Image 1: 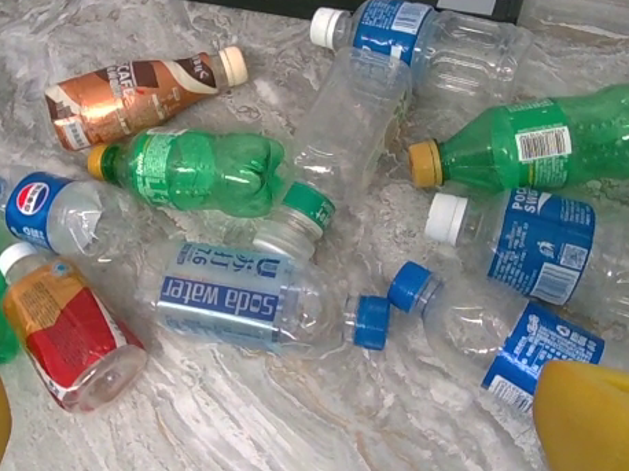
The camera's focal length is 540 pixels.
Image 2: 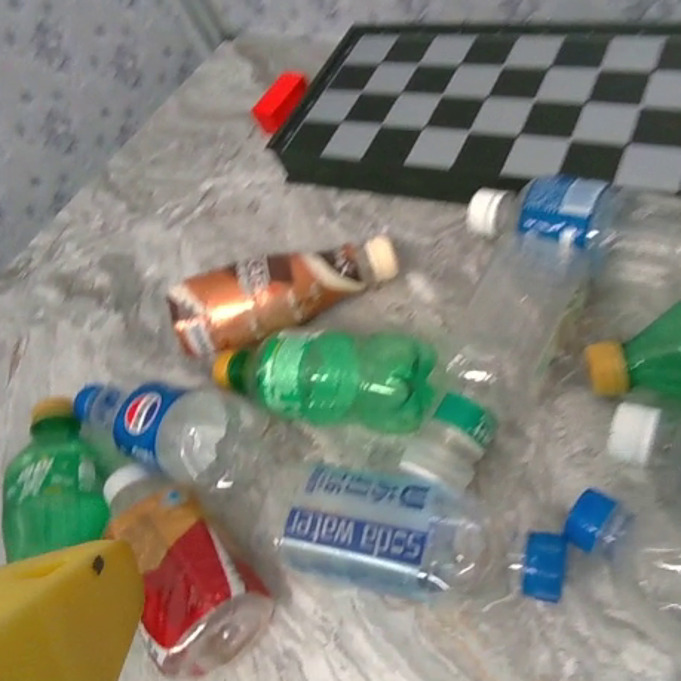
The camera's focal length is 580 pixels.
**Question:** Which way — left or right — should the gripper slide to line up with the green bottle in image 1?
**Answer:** Right

